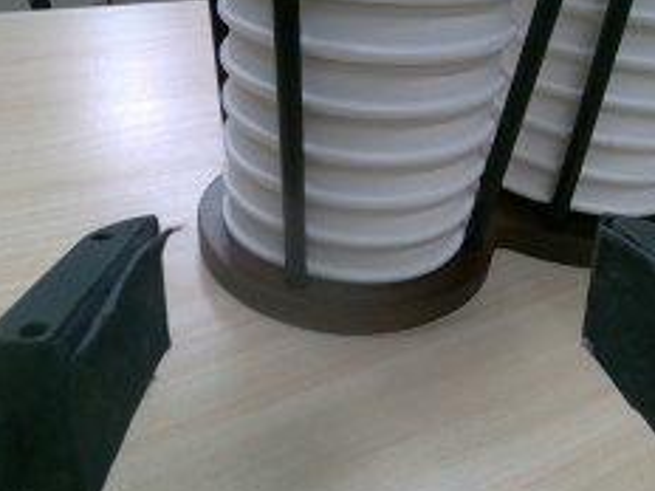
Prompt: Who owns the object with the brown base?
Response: Can't tell from the photo.

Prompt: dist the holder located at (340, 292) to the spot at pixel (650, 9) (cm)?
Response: 12.9 centimeters

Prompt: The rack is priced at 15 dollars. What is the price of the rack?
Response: 15 dollars

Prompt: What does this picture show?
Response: Stacks of white, ribbed items stand between dark bars on a brown base on a light wood-grain surface, with black gripper fingers on either side.

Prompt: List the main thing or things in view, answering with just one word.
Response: Holder

